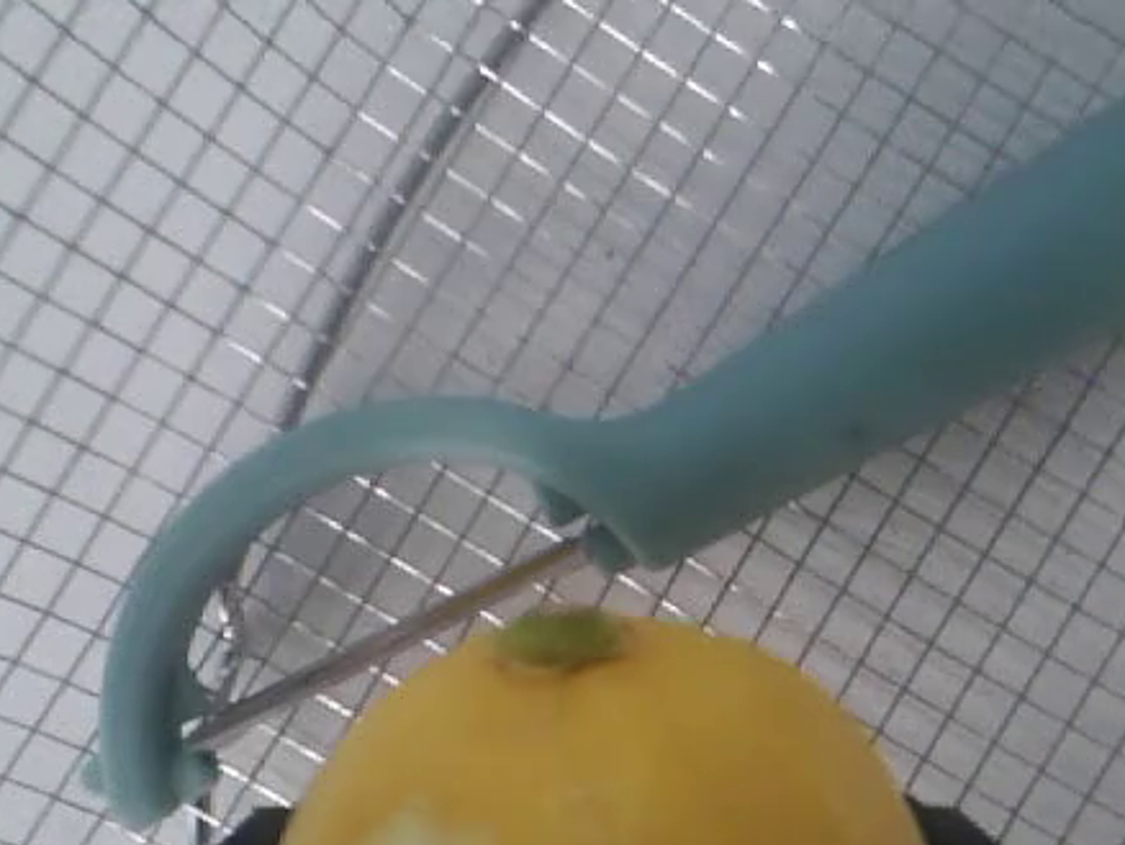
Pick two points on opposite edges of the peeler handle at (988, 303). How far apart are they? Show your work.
Actual size ≈ 2.1 cm
Edges: (937, 223), (1031, 370)
Size in pixels = √((1031 − 937)² + (370 − 223)²) = 174 px
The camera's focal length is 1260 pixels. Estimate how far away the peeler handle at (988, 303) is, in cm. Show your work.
Depth = focal length × actual size / size in pixels = 1260 × 2.1 / 174 = 15.2 cm
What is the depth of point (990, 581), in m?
0.162
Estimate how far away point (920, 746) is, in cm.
16.5
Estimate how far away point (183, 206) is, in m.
0.163
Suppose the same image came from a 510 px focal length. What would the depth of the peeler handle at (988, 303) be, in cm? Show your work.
Depth = focal length × actual size / size in pixels = 510 × 2.1 / 174 = 6.2 cm
